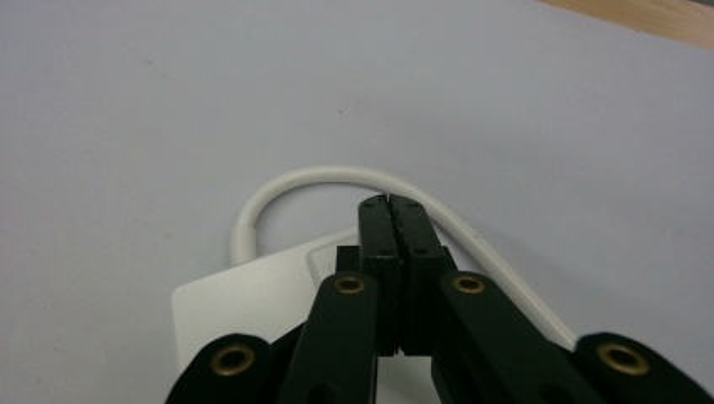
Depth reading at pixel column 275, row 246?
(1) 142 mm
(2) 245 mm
1
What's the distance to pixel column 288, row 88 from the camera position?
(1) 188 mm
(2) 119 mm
1
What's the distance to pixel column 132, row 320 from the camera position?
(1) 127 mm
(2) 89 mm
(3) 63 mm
1
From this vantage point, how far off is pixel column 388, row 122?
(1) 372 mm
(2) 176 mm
2
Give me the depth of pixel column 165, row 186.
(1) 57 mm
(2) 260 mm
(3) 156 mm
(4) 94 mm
3
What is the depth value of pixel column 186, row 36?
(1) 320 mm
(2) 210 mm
2
